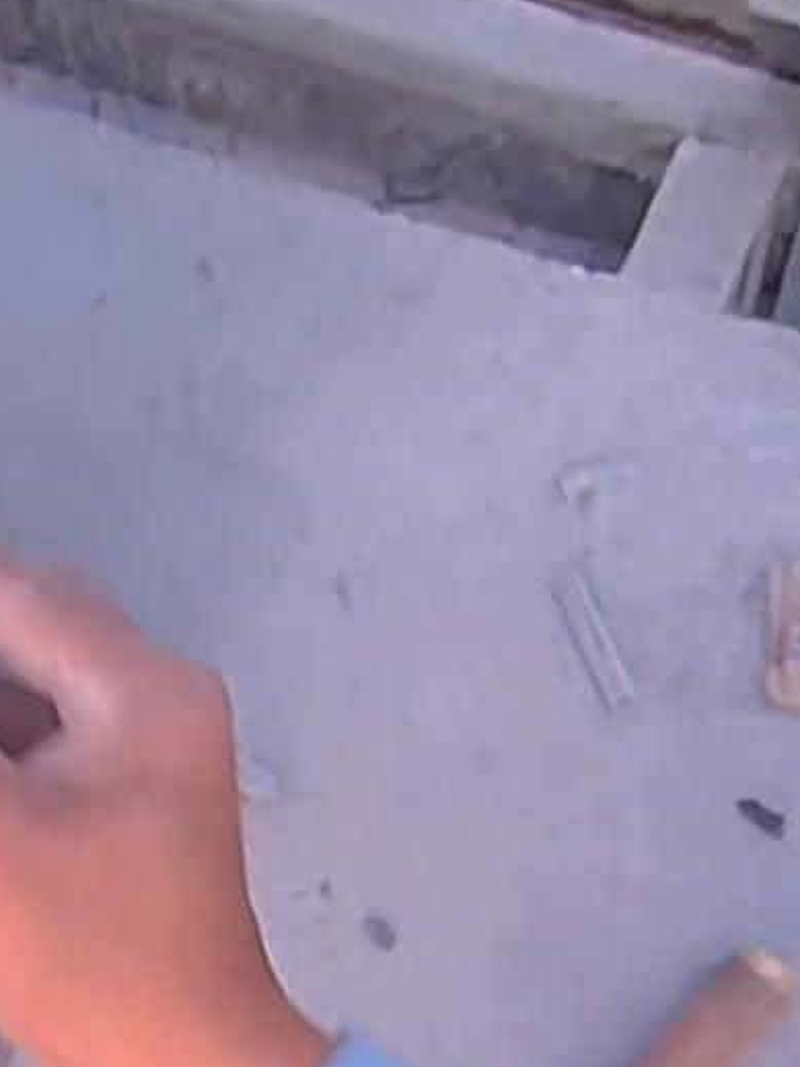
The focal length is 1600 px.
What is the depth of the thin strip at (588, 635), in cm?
80.0
